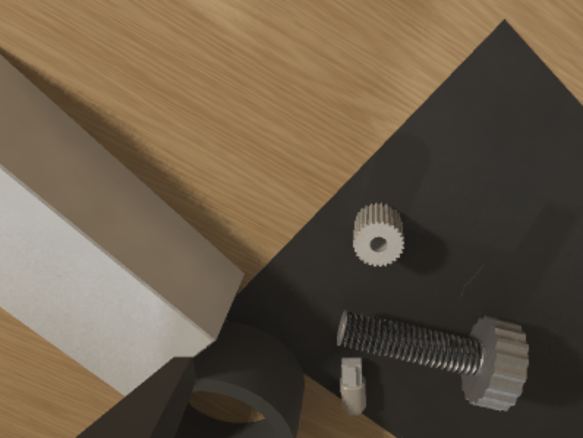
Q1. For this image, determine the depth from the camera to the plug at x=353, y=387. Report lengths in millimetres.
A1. 295 millimetres

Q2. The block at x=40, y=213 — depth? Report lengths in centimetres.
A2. 21.5 centimetres

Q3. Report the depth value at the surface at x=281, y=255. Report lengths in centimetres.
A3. 27.8 centimetres

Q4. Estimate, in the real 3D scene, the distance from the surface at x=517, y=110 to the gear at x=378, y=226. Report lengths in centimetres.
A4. 8.5 centimetres

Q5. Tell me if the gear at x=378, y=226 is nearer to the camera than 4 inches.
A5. no

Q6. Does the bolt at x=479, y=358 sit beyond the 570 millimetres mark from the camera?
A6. no

